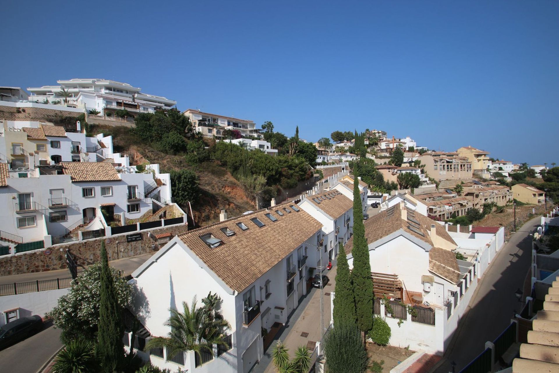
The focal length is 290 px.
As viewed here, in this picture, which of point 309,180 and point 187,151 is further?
point 309,180

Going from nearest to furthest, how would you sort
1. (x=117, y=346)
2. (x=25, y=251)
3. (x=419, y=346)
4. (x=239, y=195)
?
(x=117, y=346) < (x=419, y=346) < (x=25, y=251) < (x=239, y=195)

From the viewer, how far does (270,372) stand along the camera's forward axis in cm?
1436

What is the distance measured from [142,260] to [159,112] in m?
38.0

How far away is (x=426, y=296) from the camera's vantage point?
1677 cm

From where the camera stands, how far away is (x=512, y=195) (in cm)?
7094

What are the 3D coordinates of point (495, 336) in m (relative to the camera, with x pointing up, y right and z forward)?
(-8.39, 12.10, 16.11)

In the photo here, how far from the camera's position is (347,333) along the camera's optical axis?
44.8 ft

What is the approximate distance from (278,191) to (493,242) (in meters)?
32.5

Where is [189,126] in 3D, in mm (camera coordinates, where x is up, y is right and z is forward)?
(11974, -17947, 57156)

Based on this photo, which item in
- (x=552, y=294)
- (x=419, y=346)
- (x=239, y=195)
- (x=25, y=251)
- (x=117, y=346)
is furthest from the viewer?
(x=239, y=195)

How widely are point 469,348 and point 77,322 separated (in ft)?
65.6

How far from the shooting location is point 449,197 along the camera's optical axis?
60906mm

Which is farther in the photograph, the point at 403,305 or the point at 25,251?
the point at 25,251

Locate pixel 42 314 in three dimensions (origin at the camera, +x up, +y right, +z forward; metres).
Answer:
(-7.99, -14.79, 17.88)

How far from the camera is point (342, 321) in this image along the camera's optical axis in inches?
581

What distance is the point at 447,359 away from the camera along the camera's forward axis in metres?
14.6

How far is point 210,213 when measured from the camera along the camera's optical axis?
36.8 m

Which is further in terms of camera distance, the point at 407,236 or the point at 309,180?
the point at 309,180

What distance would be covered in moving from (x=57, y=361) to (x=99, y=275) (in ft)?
14.9

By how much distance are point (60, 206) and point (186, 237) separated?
17667 millimetres

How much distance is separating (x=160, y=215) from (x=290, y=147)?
2022 inches

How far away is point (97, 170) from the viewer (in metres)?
28.8
